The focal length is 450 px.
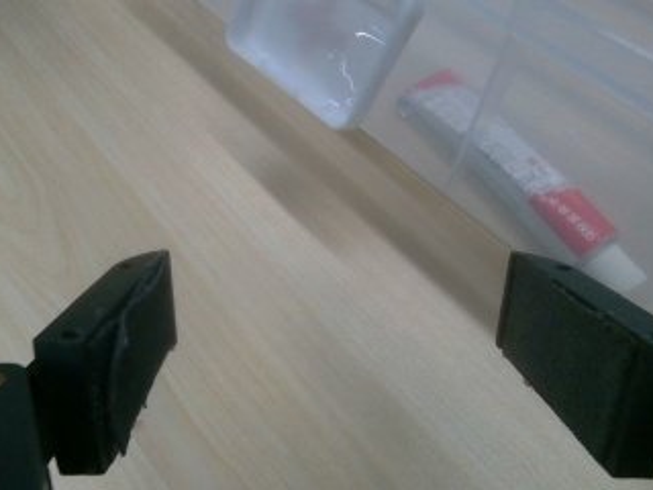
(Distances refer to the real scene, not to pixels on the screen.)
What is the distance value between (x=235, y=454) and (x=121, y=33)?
0.240 m

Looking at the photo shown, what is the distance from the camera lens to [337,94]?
15.6 centimetres

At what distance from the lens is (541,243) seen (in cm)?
18.7

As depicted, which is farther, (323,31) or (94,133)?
(94,133)

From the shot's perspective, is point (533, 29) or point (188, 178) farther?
point (533, 29)

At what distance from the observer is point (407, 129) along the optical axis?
0.727 ft

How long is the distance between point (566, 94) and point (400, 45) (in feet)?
0.423

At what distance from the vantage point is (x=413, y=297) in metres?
0.185

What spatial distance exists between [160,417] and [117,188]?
11.0cm

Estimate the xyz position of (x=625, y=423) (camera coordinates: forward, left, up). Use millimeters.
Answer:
(71, -46, -28)

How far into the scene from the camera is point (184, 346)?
0.177 m

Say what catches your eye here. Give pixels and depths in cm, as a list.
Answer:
- glossy square latch (327, 50): 15.8 cm
- white tube (519, 168): 18.9 cm

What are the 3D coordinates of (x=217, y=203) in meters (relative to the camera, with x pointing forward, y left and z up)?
(0.205, 0.051, 0.020)

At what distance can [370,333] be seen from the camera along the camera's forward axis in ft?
0.586

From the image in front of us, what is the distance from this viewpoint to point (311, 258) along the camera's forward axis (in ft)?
0.632

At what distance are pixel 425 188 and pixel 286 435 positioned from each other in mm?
121

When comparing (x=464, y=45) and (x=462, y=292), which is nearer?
(x=462, y=292)

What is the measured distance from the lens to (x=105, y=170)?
21.3 cm
